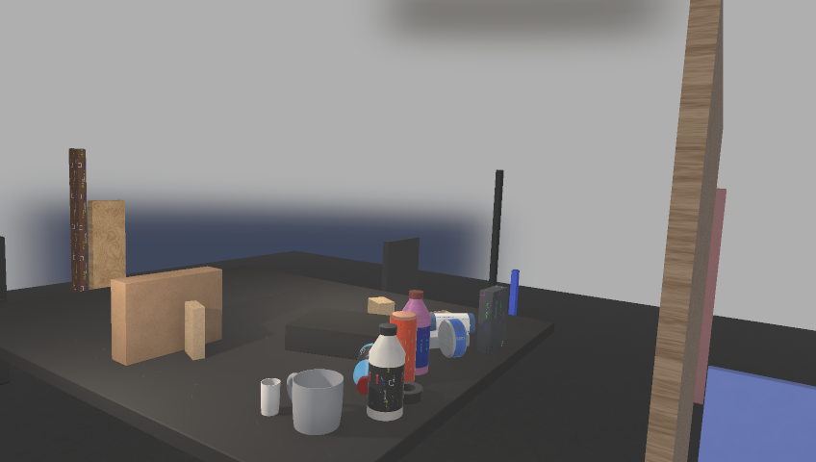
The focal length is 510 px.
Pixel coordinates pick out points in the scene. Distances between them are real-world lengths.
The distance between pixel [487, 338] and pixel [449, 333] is 106 millimetres.
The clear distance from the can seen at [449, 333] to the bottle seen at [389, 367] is 252 millimetres.
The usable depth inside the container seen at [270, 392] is 44 millimetres.
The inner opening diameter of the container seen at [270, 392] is 29 millimetres.
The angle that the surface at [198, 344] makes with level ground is 90°.
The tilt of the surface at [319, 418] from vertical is 4°.
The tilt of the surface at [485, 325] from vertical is 0°.
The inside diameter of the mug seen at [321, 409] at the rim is 76 millimetres.
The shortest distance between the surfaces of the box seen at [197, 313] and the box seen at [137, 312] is 10 millimetres.
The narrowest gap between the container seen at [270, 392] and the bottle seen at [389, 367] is 144 millimetres.
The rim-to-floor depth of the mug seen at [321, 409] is 69 millimetres.
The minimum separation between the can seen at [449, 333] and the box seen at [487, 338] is 54 millimetres.
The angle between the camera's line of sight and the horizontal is 6°.
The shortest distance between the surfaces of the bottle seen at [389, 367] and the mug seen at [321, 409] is 47 millimetres.
